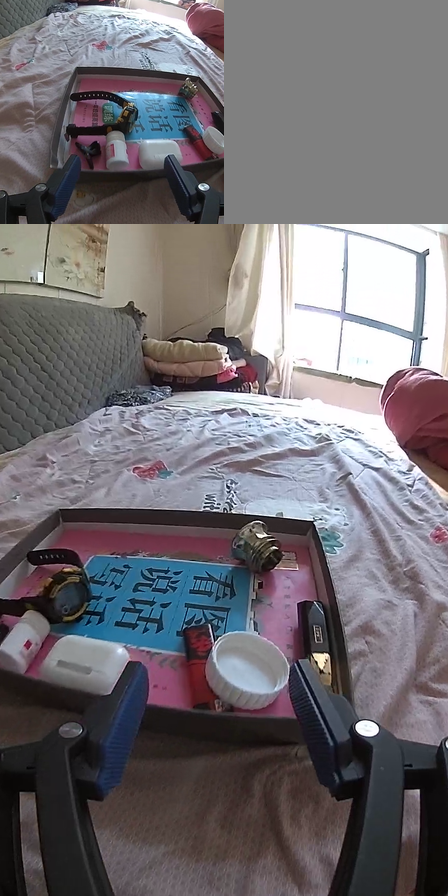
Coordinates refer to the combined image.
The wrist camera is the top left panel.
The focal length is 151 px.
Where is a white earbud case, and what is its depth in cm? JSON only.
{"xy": [160, 154], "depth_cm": 18.4}
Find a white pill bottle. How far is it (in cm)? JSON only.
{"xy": [116, 149], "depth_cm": 17.6}
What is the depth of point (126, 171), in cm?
15.5
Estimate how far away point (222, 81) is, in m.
0.450
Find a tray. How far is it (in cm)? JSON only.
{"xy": [58, 136], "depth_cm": 18.4}
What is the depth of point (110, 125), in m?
0.197
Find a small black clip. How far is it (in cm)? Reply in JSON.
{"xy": [88, 149], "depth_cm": 18.5}
